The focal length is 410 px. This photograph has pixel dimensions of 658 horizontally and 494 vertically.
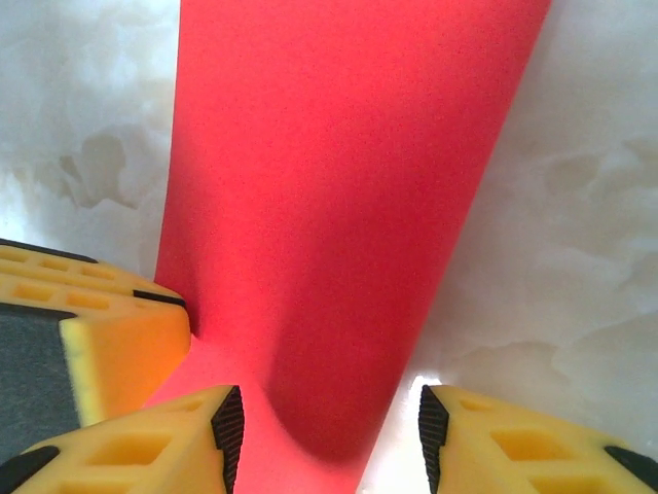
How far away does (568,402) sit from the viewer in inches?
3.50

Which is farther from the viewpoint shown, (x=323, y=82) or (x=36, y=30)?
(x=36, y=30)

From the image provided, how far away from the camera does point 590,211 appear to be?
0.264ft

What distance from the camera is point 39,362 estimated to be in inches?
3.40

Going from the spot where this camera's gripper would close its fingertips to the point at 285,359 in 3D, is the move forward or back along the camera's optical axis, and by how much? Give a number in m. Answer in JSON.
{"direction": "forward", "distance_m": 0.025}

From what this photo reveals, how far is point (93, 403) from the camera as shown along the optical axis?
0.093 meters

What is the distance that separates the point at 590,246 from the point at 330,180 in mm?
59

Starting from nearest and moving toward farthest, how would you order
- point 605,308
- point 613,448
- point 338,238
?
point 613,448
point 605,308
point 338,238

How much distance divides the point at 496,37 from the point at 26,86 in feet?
0.580

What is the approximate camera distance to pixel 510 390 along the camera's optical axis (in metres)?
0.094

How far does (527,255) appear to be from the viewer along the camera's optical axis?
0.087 m

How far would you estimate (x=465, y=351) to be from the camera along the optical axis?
9.8cm

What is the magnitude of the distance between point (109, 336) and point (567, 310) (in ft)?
0.340

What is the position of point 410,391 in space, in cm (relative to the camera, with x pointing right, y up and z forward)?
(2.2, -3.7, 10.7)

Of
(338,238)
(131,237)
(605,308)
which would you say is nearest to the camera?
(605,308)

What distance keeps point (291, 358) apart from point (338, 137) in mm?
63

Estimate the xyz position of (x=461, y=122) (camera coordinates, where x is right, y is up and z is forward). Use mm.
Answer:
(29, 28, 87)

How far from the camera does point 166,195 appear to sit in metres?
0.134

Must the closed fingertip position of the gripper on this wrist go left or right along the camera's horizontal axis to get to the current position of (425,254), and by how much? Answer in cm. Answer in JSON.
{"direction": "right", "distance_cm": 2.2}

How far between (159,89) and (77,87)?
0.043 metres

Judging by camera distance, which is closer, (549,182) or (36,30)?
(549,182)

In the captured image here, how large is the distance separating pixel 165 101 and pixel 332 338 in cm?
9.1

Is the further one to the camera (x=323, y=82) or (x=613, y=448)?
(x=323, y=82)

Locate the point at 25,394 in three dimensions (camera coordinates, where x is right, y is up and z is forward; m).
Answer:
(-0.066, -0.031, 0.087)

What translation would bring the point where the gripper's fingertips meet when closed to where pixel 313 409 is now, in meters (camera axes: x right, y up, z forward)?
(-0.005, -0.011, 0.025)

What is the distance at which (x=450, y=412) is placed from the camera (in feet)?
0.242

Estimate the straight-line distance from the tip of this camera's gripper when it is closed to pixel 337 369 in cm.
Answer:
1.9
